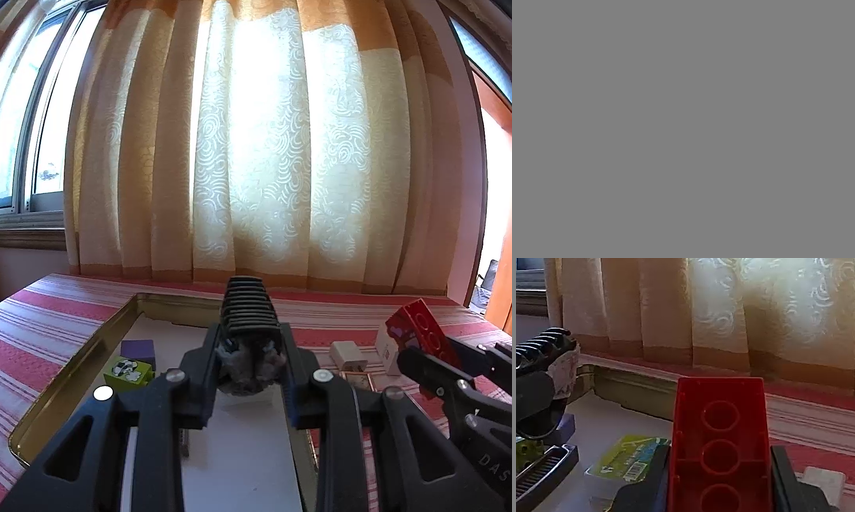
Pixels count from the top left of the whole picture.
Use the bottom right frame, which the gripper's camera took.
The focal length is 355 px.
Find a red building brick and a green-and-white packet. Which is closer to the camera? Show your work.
Red building brick: at (720, 463), depth ≈ 10.8 cm
Green-and-white packet: at (630, 458), depth ≈ 26.1 cm
Comparison: 10.8 < 26.1
Closer to the camera: red building brick
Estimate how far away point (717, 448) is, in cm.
11.0
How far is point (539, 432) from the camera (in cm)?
16.2
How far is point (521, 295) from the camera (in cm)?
74.5
